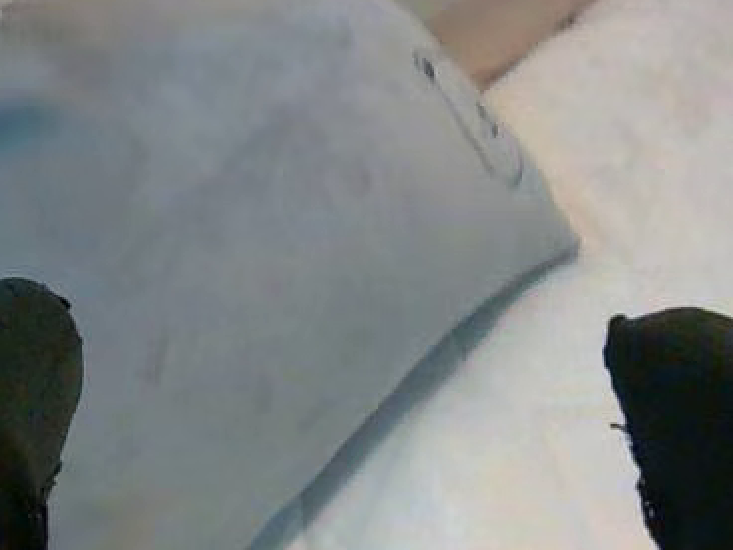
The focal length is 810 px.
1. Work out how far the spot at 202,272 is from the spot at 230,473. In centimeters, please. No need to be exact. Answer in JSON.
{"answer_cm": 8}
2. Work out how far the spot at 150,184 is from the spot at 273,62. In centimeters, please. No need to be exact. Answer in JSON.
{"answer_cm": 9}
3. Work out how far the spot at 341,543 is from the spot at 467,497. In centimeters, please. No need to be exact. Answer in JSON.
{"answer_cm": 6}
